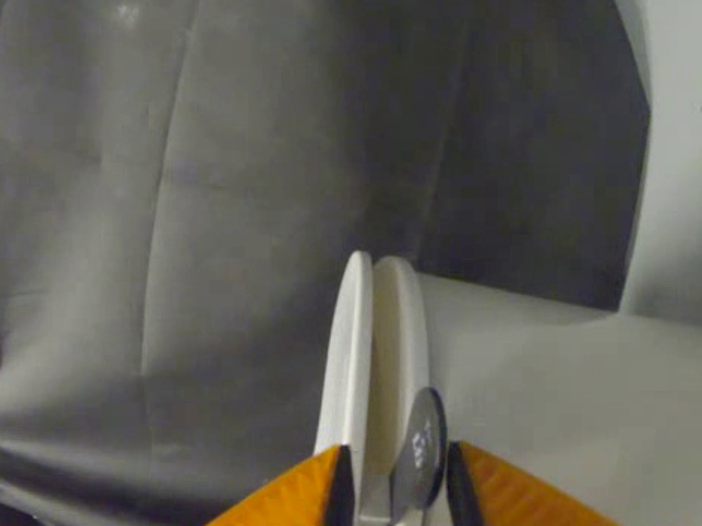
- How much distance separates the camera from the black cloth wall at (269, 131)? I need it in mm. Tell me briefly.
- The range from the camera to the black cloth wall at (269, 131) is 569 millimetres.
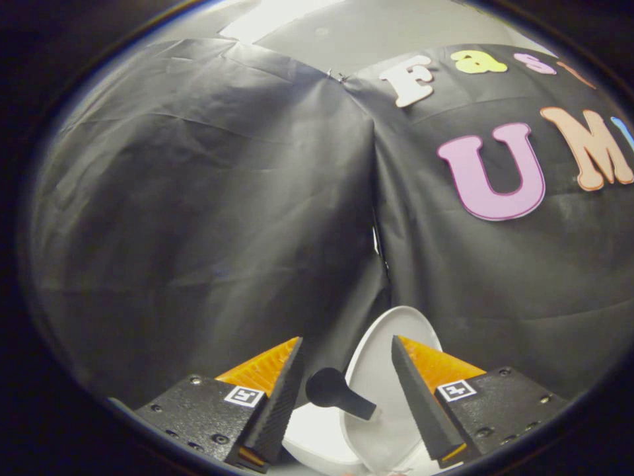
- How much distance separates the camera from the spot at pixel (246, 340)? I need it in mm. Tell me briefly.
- The range from the camera to the spot at pixel (246, 340) is 295 millimetres.
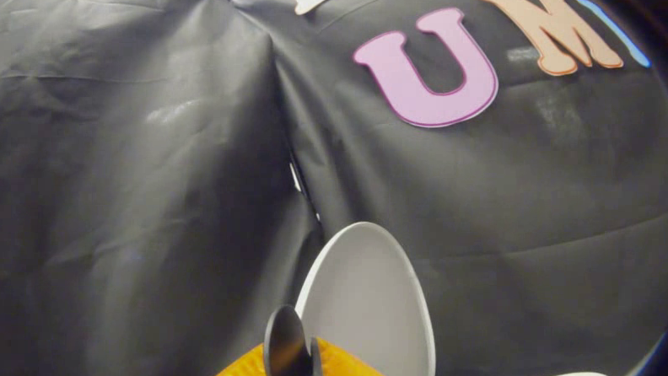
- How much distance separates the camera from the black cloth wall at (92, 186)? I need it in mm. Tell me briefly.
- The range from the camera to the black cloth wall at (92, 186) is 271 millimetres.
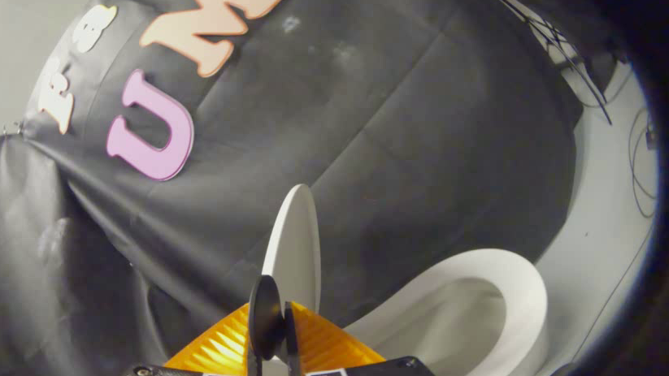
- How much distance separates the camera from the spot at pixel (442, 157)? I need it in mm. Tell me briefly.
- The range from the camera to the spot at pixel (442, 157) is 547 millimetres.
